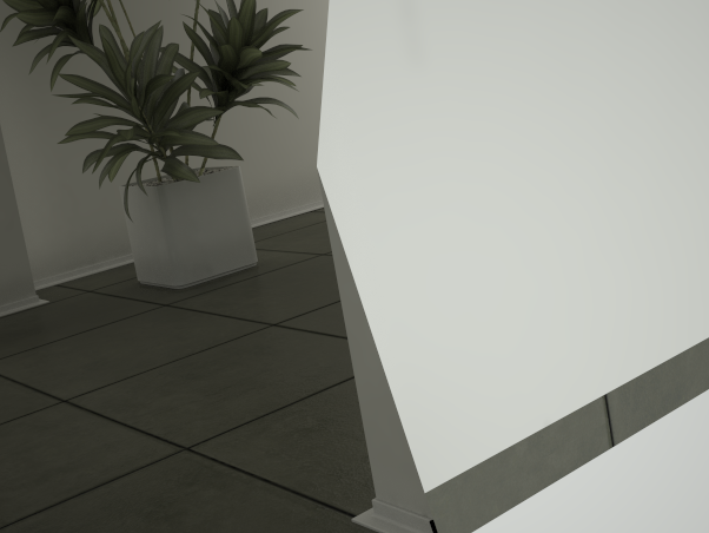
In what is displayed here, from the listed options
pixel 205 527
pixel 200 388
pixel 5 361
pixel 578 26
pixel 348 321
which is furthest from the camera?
pixel 5 361

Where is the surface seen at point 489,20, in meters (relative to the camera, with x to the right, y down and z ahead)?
(0.22, -0.40, 1.67)

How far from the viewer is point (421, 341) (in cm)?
162

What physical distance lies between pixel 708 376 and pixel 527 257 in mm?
586

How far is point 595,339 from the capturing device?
1.87 m

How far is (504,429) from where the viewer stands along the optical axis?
1741 millimetres

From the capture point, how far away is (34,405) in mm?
2506

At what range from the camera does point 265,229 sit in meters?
4.45

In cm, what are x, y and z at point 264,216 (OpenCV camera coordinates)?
(-40, -22, 461)

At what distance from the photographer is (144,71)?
11.1 ft

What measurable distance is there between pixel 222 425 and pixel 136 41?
1.50 meters

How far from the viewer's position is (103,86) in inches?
128

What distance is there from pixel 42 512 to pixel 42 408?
0.64 meters

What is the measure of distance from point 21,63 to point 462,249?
277cm

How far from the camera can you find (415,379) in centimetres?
162

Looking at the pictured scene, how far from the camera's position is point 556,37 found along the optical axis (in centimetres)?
177

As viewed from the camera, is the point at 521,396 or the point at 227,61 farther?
the point at 227,61

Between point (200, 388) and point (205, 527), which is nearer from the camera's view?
point (205, 527)

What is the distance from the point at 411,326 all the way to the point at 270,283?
179 cm

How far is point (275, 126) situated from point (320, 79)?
339 millimetres

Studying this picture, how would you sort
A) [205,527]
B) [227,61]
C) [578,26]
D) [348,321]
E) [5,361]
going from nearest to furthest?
[348,321] → [205,527] → [578,26] → [5,361] → [227,61]

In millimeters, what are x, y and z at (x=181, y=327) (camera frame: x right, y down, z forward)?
(-485, 168, 2995)

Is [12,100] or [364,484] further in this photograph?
[12,100]
